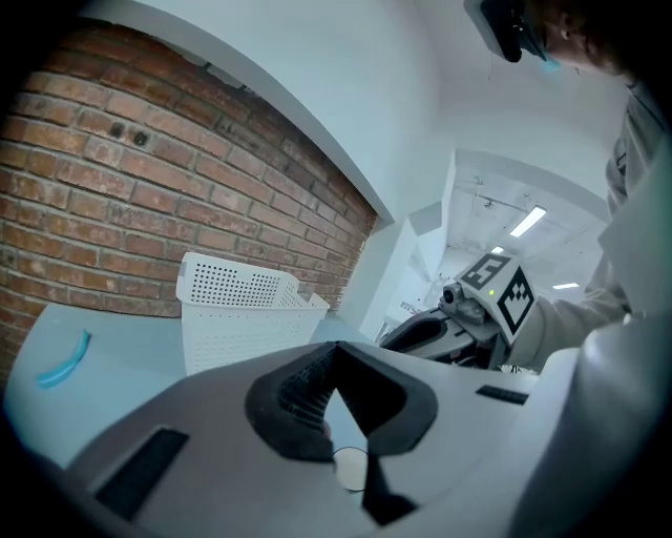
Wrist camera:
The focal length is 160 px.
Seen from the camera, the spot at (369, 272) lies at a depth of 95.5 cm.
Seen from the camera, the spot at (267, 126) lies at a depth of 35.4 cm.
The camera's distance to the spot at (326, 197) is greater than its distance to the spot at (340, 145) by 21.6 cm.
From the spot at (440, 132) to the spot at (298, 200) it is 110.0 cm.
